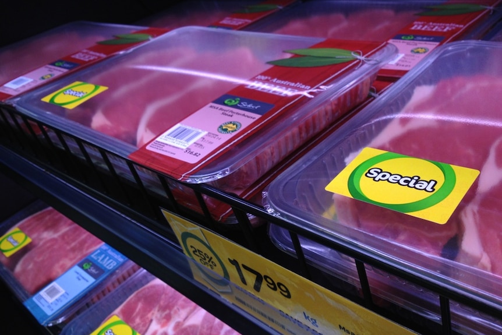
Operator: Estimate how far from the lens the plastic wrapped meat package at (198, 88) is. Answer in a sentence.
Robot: As far as I can tell, the plastic wrapped meat package at (198, 88) is 48.1 cm from the camera.
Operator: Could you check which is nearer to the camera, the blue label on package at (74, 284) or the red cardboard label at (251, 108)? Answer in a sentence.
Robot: The nearer to the camera, of the blue label on package at (74, 284) and the red cardboard label at (251, 108), is the red cardboard label.
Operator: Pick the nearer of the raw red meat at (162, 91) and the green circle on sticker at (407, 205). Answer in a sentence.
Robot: When the raw red meat at (162, 91) and the green circle on sticker at (407, 205) are compared by distance to the camera, the closer is the green circle on sticker.
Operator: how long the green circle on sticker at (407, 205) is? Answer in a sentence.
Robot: The object referred to as the green circle on sticker at (407, 205) is roughly 5.0 cm long.
